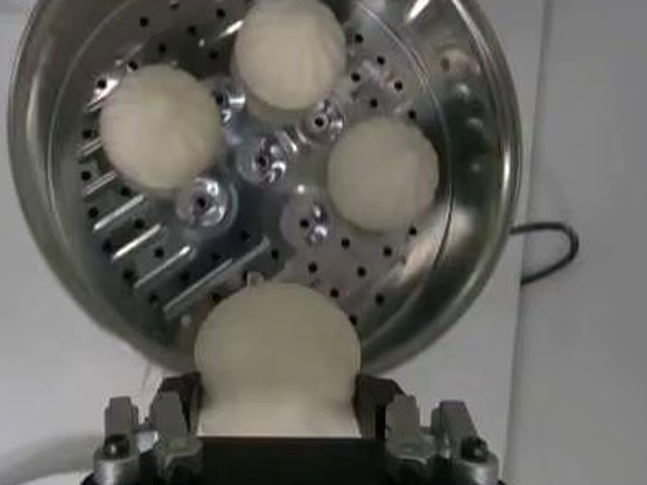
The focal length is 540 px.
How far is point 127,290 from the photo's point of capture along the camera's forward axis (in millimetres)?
330

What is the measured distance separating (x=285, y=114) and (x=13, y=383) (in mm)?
322

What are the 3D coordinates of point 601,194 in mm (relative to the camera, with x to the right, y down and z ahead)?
(299, -51, 631)

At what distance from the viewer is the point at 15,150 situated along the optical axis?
10.22 inches

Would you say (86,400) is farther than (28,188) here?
Yes

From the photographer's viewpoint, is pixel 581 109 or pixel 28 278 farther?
pixel 581 109

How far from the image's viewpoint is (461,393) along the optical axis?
545mm

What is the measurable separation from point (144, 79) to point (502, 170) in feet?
0.746

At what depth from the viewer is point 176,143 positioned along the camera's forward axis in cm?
31.9

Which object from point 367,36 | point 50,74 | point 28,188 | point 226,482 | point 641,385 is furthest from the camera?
point 641,385

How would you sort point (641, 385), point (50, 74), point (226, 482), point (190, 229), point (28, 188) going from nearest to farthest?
1. point (226, 482)
2. point (28, 188)
3. point (50, 74)
4. point (190, 229)
5. point (641, 385)

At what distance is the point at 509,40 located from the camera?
0.641 meters

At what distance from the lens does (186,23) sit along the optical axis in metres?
0.374

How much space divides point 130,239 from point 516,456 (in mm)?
434

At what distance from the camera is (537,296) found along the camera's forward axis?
0.587 metres

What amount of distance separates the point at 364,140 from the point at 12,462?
0.388m

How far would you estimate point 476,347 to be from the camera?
55.9cm

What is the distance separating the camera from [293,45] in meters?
0.352

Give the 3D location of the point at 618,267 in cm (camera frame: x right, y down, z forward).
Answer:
(31.2, 2.7, 62.1)

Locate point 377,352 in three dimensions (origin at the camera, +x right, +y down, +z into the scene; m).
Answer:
(0.030, 0.064, 0.319)

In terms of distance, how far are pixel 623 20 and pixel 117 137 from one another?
62.3cm

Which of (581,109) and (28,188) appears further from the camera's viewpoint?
(581,109)

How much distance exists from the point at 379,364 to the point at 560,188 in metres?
0.401
